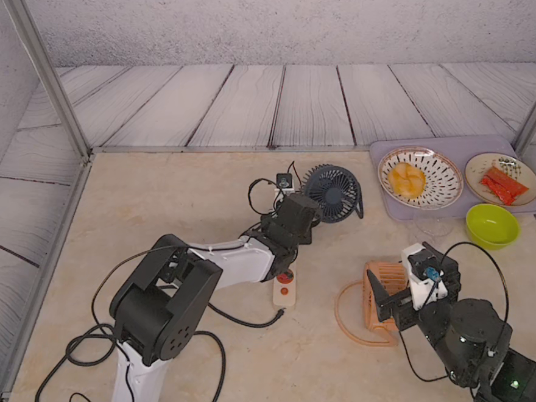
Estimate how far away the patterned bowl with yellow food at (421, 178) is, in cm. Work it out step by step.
Edges: (379, 168), (463, 187)
Actual span ≈ 20.4 cm
Span in the image = √((463 - 379)² + (187 - 168)²) = 86 px
Focal length ≈ 460 px
Depth = focal length × actual span / span in the image = 460 × 20.4 / 86 = 109.1 cm
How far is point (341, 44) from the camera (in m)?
1.039
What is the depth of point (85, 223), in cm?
109.6
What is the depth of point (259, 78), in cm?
111.0
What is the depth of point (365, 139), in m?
1.254
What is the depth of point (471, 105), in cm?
117.0
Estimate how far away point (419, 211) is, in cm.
110.1
